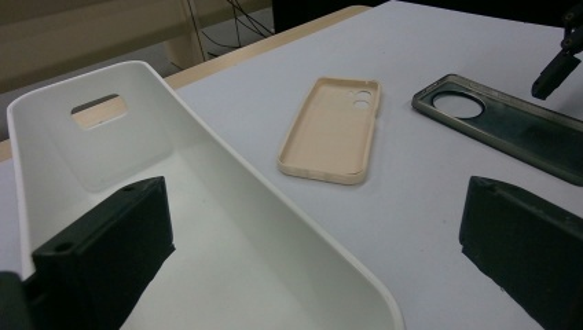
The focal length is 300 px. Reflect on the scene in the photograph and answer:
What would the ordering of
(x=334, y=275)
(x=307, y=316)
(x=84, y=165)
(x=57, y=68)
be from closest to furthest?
(x=334, y=275) → (x=307, y=316) → (x=84, y=165) → (x=57, y=68)

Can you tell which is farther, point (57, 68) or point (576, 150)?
point (57, 68)

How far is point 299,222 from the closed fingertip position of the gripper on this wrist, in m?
0.021

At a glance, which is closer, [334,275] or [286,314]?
[334,275]

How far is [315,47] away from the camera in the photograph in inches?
18.79

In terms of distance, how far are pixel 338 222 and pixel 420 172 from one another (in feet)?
0.300

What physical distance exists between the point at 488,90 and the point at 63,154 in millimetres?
435

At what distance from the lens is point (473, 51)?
1.388 ft

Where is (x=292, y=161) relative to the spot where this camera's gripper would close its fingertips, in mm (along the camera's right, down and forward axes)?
(-9, -11, 170)

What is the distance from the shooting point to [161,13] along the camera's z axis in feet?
4.773

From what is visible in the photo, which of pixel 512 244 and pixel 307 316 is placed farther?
pixel 307 316

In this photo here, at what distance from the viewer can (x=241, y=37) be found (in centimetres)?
211.4

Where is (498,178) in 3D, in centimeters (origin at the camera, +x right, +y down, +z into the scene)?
(17.6, 1.1, 25.2)

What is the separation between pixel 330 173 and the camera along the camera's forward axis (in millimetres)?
257

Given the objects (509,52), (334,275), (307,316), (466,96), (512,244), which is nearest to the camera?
(512,244)

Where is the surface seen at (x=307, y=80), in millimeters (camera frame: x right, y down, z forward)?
(22, -114, 402)

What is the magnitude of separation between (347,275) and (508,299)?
136 millimetres

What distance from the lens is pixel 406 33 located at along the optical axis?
1.604 feet

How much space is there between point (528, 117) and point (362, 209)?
21.7cm

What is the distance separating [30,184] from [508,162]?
0.350 meters

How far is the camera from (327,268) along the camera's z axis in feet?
0.409

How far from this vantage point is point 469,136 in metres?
0.295

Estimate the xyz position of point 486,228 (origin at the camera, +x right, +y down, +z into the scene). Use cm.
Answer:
(5.1, 1.7, 7.7)

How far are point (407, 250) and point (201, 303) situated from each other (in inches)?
5.63

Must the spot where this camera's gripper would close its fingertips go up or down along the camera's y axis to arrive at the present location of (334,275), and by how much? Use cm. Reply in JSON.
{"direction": "down", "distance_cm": 3.8}

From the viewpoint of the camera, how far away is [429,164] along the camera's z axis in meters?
0.269

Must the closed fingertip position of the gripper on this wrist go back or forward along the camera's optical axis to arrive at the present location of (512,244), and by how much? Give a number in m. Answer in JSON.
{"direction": "back", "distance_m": 0.043}
